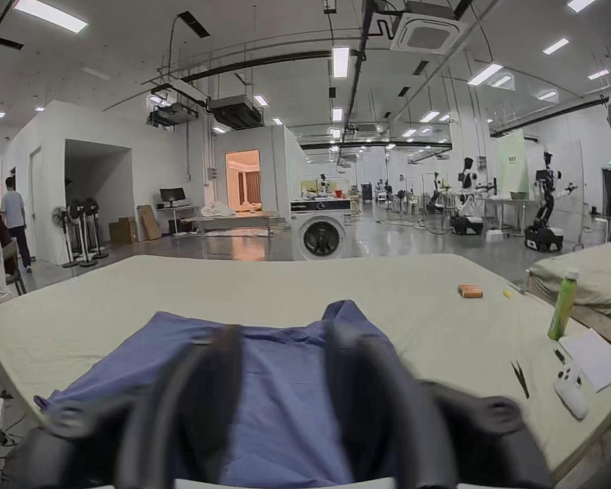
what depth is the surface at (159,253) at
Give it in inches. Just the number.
153.8
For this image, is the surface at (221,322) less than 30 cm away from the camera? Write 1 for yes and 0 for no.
0
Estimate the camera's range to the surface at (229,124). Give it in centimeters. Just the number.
631.3
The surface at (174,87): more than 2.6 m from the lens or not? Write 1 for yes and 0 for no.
1
